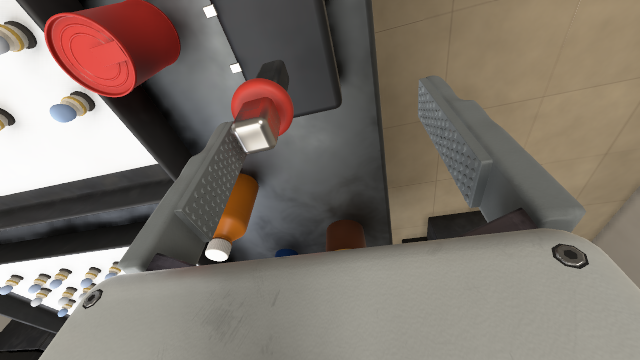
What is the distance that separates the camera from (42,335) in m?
1.15

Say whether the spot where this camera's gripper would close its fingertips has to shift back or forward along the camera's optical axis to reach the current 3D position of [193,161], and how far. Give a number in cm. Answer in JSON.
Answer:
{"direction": "back", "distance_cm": 2.4}

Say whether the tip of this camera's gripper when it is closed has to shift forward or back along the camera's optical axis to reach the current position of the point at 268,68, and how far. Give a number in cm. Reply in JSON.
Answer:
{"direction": "forward", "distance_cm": 2.2}

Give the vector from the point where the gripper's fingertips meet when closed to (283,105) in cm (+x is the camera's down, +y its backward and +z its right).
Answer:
(-0.4, 1.3, -2.2)

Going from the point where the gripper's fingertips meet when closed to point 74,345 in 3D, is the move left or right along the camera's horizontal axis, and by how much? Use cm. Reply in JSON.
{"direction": "left", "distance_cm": 5.1}

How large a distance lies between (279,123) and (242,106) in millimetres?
20

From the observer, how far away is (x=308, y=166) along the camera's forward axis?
37.0cm

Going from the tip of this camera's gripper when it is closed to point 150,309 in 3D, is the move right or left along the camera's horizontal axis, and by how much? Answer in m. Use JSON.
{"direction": "left", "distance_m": 0.037}

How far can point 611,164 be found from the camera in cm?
124.6

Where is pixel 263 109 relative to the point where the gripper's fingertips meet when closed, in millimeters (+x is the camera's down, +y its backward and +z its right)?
(3, 27, -29)

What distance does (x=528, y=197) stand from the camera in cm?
6.1

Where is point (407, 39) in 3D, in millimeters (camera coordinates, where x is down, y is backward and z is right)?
(-513, -886, 319)

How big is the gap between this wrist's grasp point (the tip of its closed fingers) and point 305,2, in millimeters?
118

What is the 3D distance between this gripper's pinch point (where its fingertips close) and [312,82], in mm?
111

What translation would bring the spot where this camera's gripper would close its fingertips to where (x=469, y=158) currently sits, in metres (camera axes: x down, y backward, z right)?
(0.029, 0.061, 0.047)

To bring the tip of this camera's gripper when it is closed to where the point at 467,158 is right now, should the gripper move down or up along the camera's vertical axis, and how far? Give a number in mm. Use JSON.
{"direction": "down", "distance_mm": 29}

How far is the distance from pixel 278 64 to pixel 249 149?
0.08 m

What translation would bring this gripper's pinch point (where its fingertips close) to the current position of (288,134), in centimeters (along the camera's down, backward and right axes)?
(-2.7, -19.1, -4.5)

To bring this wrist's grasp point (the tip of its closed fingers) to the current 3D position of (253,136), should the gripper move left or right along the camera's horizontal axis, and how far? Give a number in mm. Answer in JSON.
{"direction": "left", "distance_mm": 33}
